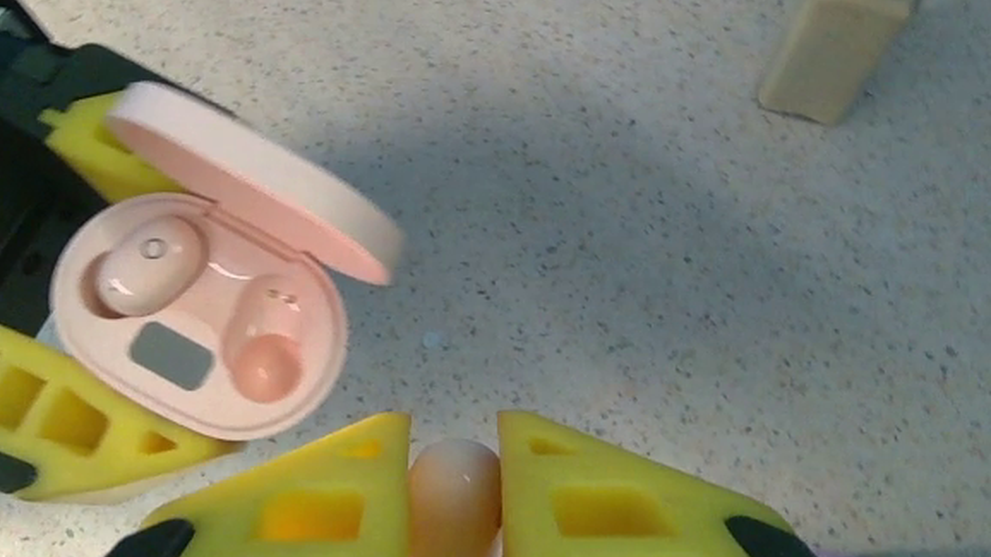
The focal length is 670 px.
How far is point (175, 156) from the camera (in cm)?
12.3
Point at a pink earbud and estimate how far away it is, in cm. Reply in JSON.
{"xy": [455, 520], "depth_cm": 8.5}
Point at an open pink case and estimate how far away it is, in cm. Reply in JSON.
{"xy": [204, 321], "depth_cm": 13.2}
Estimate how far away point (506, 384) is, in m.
0.293
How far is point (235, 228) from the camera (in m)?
0.138
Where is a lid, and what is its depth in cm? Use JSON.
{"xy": [263, 184], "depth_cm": 10.9}
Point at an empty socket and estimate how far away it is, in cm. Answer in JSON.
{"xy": [263, 369], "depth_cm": 13.2}
